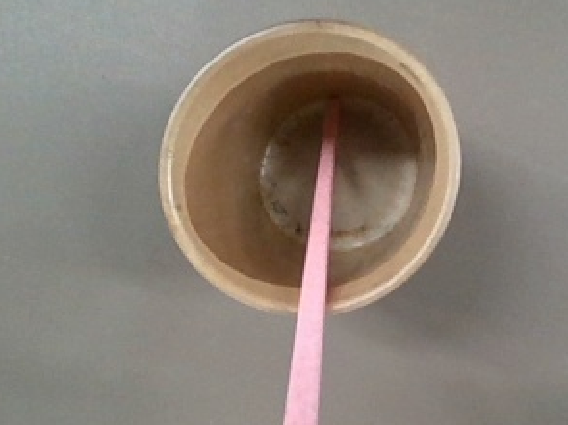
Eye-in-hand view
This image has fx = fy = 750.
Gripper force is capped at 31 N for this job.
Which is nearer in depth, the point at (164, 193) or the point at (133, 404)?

The point at (164, 193)

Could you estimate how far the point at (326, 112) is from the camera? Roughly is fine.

0.31 m

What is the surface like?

It is a plain, smooth grey surface.

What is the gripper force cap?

The gripper force cap is 31 N.

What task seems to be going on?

A thin pink stick seems to be being put into or taken out of a round container.

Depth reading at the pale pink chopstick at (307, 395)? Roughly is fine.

0.16 m

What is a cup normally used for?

Holding drinks

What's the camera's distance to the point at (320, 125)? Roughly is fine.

0.31 m

